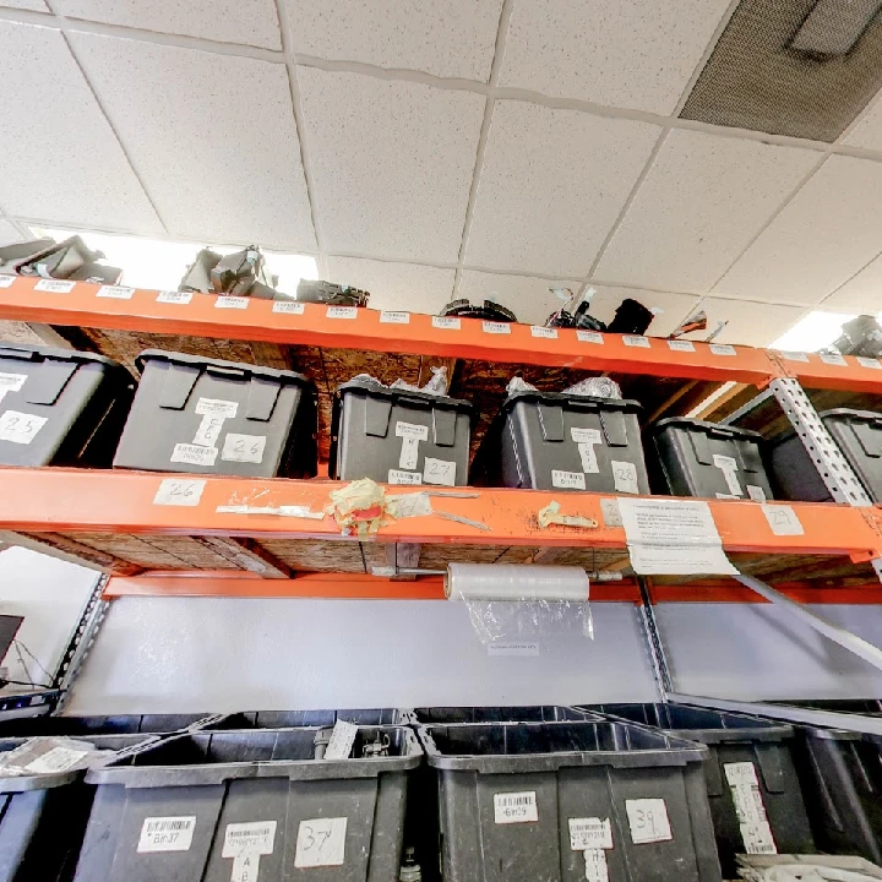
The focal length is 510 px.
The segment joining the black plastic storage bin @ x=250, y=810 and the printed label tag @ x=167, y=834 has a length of 0.14 metres.
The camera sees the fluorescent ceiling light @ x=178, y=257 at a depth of 2.11 metres.
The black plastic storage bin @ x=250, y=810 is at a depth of 0.90 metres.
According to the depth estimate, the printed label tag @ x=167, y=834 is 0.87 metres from the camera.
